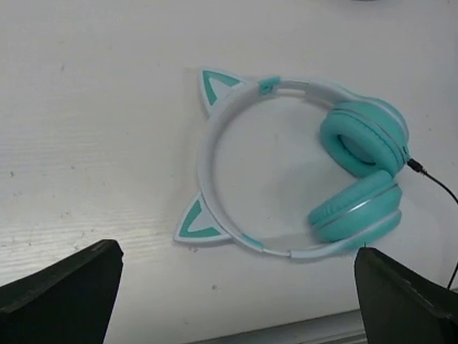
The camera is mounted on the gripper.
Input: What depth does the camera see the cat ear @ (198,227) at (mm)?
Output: 387 mm
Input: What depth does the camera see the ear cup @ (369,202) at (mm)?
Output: 375 mm
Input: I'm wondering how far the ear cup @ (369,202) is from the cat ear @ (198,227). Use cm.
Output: 15.1 cm
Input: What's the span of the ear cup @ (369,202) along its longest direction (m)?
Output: 0.083 m
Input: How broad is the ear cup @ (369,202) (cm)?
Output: 5.0 cm
